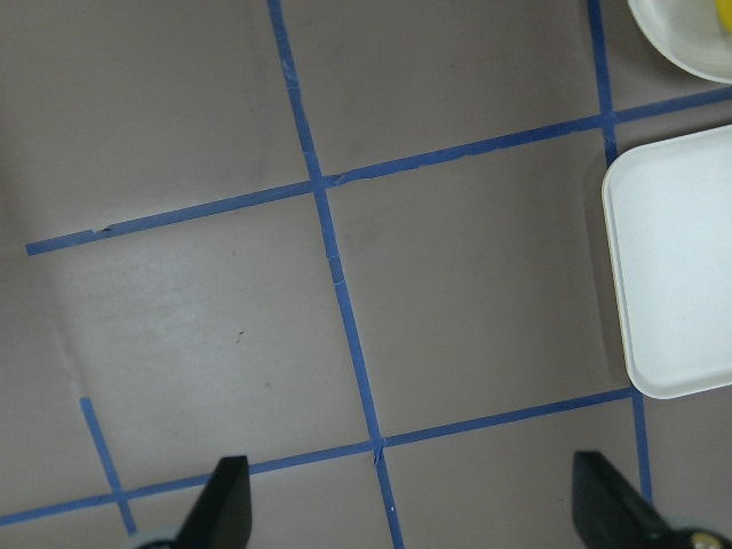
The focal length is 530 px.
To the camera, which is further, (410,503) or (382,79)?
(410,503)

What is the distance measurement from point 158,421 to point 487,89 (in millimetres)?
403

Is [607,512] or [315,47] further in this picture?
[315,47]

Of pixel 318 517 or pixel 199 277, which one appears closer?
pixel 199 277

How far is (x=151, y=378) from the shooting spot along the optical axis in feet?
1.548

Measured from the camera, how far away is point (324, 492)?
19.63 inches

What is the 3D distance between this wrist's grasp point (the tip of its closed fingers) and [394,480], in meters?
0.362

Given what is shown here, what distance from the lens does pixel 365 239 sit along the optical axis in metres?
0.445

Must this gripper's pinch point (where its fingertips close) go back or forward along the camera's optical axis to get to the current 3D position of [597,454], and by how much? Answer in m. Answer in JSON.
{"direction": "back", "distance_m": 0.019}

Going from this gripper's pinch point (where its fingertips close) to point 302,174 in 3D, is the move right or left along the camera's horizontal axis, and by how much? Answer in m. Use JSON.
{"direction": "left", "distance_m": 0.065}

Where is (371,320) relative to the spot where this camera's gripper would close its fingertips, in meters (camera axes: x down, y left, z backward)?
(-0.018, 0.009, -0.301)

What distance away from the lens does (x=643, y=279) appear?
45.2cm

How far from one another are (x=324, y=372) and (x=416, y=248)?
0.137m

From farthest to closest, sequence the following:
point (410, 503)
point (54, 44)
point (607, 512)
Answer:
point (410, 503)
point (54, 44)
point (607, 512)

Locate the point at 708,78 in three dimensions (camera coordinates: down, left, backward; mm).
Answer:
(-145, -251, -390)

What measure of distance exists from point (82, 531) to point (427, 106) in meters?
0.503

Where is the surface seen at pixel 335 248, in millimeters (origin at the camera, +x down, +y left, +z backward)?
(-22, 27, -446)

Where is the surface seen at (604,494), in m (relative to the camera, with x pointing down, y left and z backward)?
(0.052, -0.055, -0.125)

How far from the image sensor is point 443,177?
0.433m

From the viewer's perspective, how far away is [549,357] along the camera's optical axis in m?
0.470

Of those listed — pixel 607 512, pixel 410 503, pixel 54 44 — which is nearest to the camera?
pixel 607 512

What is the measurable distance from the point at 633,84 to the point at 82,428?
0.554 metres

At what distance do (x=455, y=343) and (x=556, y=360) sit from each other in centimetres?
9.1

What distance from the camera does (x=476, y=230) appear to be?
1.455 ft

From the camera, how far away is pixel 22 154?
0.428 metres

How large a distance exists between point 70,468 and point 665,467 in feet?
1.817

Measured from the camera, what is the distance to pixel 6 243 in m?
0.444
